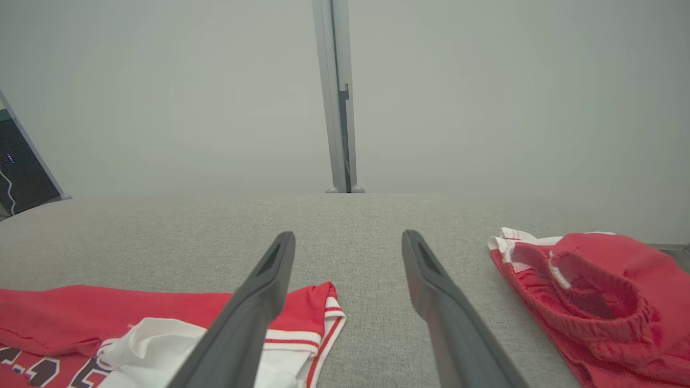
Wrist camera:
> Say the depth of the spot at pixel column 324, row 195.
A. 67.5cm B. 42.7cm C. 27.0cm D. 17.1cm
B
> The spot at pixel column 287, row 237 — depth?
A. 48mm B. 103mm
B
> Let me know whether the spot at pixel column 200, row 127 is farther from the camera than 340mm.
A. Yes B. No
A
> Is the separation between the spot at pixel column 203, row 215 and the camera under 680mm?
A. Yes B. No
A
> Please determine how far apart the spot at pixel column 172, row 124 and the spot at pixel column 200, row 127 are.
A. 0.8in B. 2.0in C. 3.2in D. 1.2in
C
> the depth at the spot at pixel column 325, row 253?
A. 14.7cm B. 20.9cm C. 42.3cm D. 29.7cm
D
